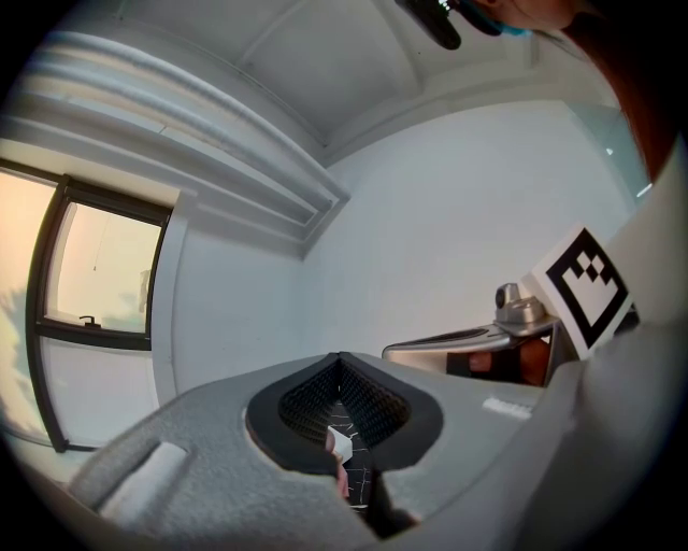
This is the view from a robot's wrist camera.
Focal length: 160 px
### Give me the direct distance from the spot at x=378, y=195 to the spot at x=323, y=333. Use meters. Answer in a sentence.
Measured in 3D, the distance from the spot at x=378, y=195 to the spot at x=323, y=333 is 1.106 m.

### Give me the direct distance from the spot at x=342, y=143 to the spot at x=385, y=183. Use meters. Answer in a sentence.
Measured in 3D, the distance from the spot at x=342, y=143 to the spot at x=385, y=183 is 0.968 m.

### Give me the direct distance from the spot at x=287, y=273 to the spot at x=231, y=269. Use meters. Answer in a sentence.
Measured in 3D, the distance from the spot at x=287, y=273 to the spot at x=231, y=269 is 0.456 m.

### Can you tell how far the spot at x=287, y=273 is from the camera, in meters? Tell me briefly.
The spot at x=287, y=273 sits 1.311 m from the camera.

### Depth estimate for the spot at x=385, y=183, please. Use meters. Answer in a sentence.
In camera coordinates, the spot at x=385, y=183 has a depth of 1.091 m.

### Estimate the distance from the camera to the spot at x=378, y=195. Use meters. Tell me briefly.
The spot at x=378, y=195 is at a depth of 1.104 m.

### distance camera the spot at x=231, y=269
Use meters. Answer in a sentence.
Looking through the camera, the spot at x=231, y=269 is about 0.942 m away.

